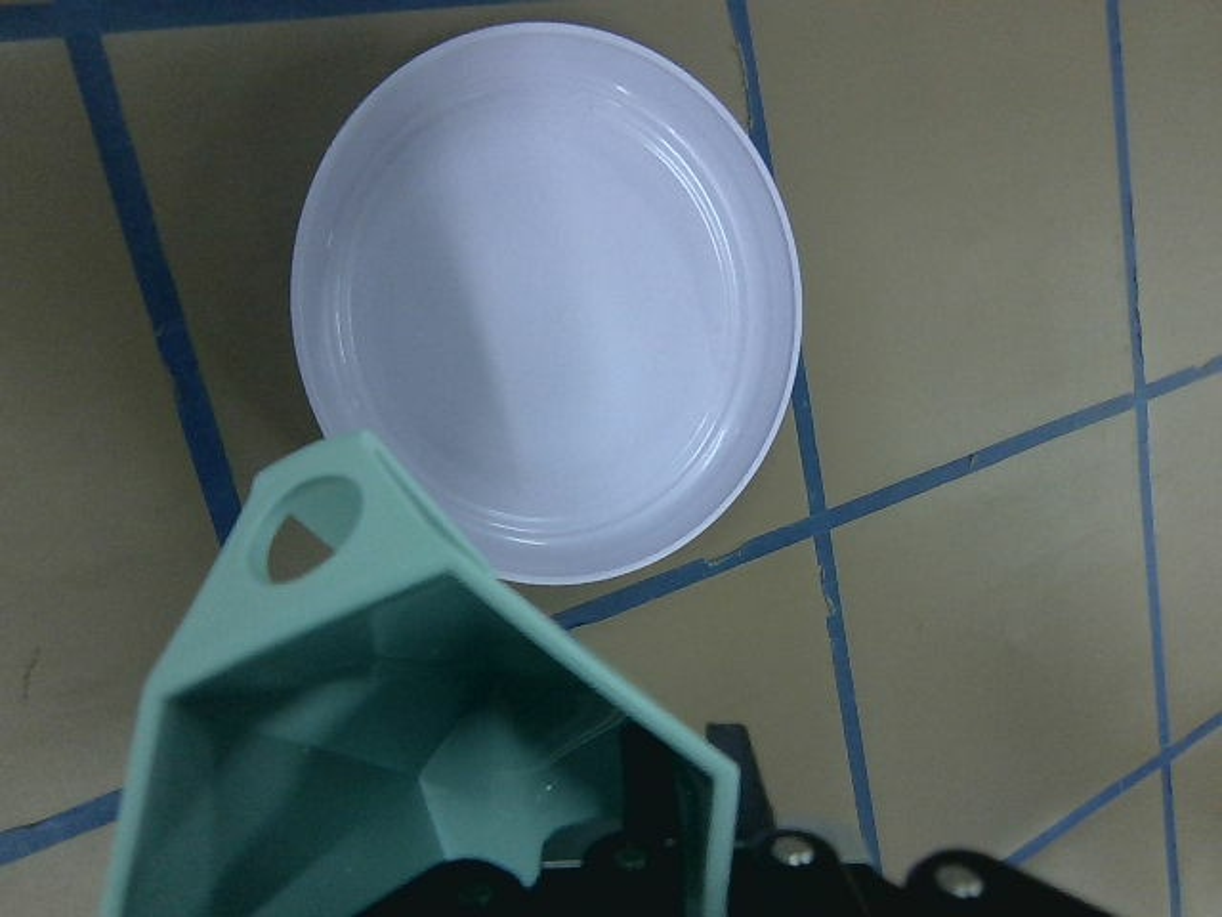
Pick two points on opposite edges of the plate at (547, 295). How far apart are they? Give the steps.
True span ≈ 19.9 cm
Edges: (346, 121), (761, 462)
Apparent span = √((761 - 346)² + (462 - 121)²) = 537 px
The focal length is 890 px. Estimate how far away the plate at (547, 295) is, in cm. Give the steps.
Distance = focal length · true span / apparent span = 890 · 19.9 / 537 = 33.0 cm
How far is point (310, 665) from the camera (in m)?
0.141
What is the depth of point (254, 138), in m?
0.288
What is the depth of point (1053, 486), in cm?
49.1
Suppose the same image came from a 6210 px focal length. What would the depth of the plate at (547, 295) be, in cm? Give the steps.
Distance = focal length · true span / apparent span = 6210 · 19.9 / 537 = 230.1 cm
